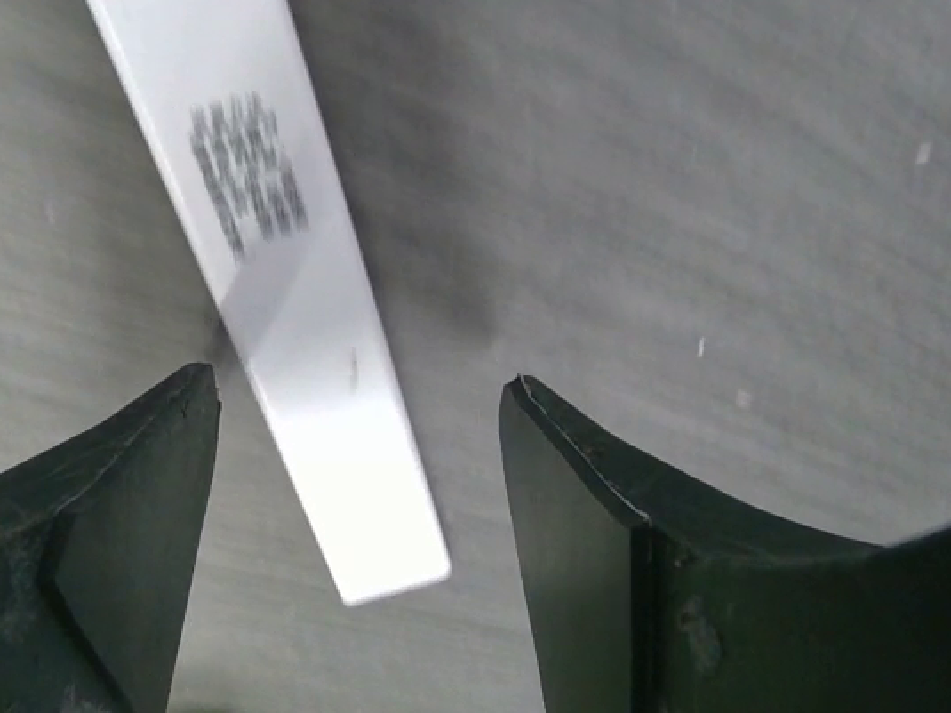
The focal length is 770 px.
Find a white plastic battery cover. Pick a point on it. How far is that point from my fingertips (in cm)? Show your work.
Where the fingertips would meet: pixel (356, 379), depth: about 14.9 cm
White plastic battery cover: pixel (187, 0), depth: about 11.8 cm
Forward = object depth - fingertip depth = 11.8 - 14.9 = -3.1 cm
Right of the fingertips: about -2.5 cm
Down from the fingertips: about -6.2 cm
Straight-line distance = sqrt(forward^2 + right^2 + down^2) = sqrt((-3.1)^2 + (-2.5)^2 + (-6.2)^2) = 7.4 cm
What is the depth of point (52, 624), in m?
0.070
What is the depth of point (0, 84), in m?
0.123
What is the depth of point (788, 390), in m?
0.182
